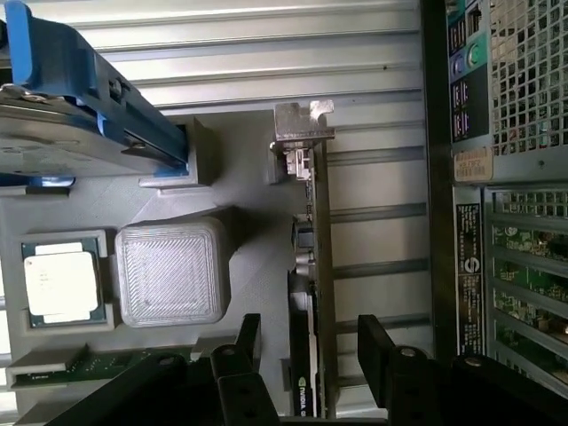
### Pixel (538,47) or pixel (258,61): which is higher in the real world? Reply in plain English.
Of pixel (538,47) and pixel (258,61), pixel (538,47) is higher.

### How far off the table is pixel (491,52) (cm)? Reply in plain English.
Measured up from the table, pixel (491,52) is at 6.2 cm.

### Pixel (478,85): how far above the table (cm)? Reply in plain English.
Pixel (478,85) is 5.0 cm above the table.

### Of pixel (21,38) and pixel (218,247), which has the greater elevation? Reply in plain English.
Of pixel (21,38) and pixel (218,247), pixel (21,38) is higher.

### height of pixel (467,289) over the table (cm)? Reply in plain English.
Measured up from the table, pixel (467,289) is at 1.9 cm.

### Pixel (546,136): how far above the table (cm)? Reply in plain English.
Relative to the table, the height of pixel (546,136) is 9.7 cm.

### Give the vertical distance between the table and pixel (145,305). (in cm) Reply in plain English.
Measured up from the table, pixel (145,305) is at 14.0 cm.

